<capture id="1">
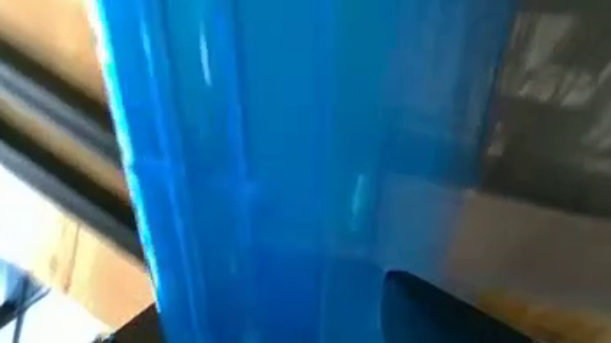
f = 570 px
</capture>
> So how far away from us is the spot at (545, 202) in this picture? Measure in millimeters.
~231 mm
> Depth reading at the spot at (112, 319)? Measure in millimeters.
~401 mm
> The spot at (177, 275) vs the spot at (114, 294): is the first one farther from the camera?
nope
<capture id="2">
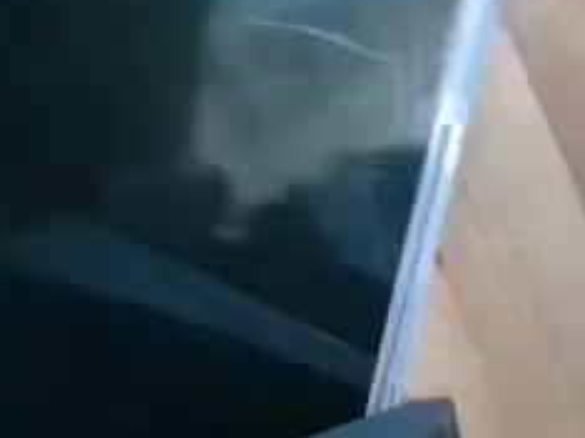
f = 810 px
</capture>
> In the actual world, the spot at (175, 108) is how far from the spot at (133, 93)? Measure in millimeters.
~5 mm
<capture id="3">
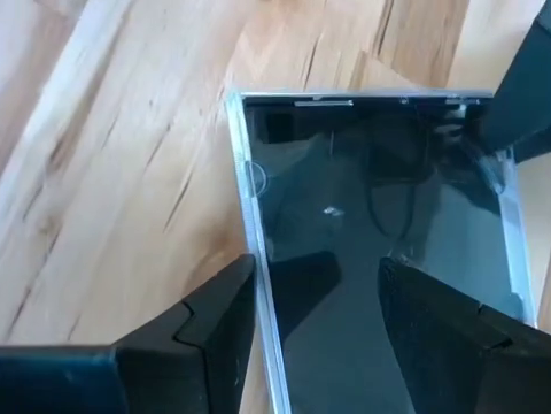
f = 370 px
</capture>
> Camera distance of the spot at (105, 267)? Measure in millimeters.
~129 mm
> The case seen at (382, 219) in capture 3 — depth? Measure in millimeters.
~150 mm
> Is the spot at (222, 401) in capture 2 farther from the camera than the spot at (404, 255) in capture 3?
nope
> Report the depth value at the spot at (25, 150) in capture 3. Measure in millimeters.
~123 mm
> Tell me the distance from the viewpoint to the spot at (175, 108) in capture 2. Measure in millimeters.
~107 mm
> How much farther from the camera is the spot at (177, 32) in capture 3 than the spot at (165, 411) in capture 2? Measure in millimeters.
37 mm
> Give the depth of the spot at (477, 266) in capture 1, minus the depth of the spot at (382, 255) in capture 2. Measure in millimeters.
152 mm
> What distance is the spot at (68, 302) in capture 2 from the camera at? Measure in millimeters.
~111 mm
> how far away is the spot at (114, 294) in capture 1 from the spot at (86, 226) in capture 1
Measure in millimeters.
~58 mm
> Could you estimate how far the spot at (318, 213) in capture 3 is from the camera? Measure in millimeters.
~142 mm
